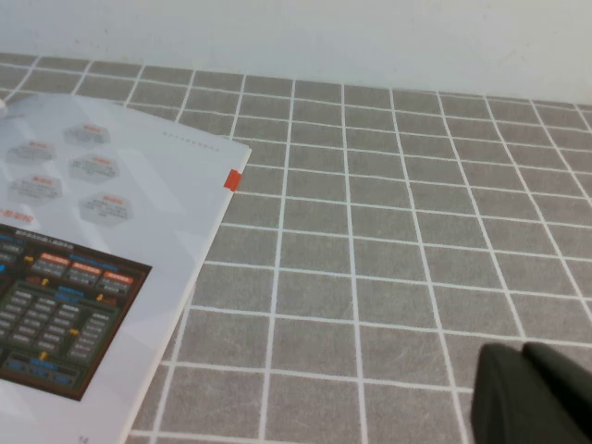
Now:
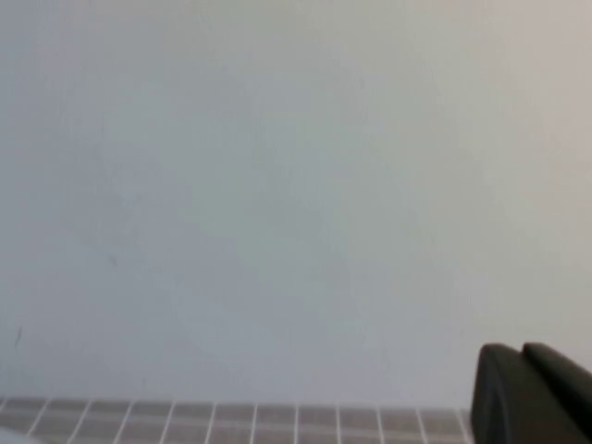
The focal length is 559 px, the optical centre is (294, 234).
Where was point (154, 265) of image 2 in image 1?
out of view
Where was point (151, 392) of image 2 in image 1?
[114, 41]
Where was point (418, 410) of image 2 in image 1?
[439, 82]
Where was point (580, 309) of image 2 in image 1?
out of view
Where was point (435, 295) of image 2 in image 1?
out of view
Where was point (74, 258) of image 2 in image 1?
out of view
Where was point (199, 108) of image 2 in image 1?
out of view
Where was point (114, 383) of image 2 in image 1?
[67, 24]
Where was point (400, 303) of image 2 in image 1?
out of view
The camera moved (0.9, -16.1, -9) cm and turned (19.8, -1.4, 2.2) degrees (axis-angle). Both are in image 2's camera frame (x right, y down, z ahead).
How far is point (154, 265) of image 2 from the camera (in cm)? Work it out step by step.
Same point in image 1: out of view, so can't triangulate
Depth ≈ 55.6 cm
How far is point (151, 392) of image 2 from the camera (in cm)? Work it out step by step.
Same point in image 1: (114, 41)
Lens distortion: small
Without the rotation = (114, 41) rotated by (-19.8, 1.4, -2.2) degrees = (135, 248)
Disparity in y = 248 - 392 = -144 px
Pixels from centre = 248 - 234 = 14 px
Depth = (focal length · move down - pixels from centre · move ahead) / disparity = (559 · (-16.1) - 14 · (-9)) / (-144) = (-8999.9 - (-126)) / (-144) = -8873.9 / (-144) = 61.6 cm
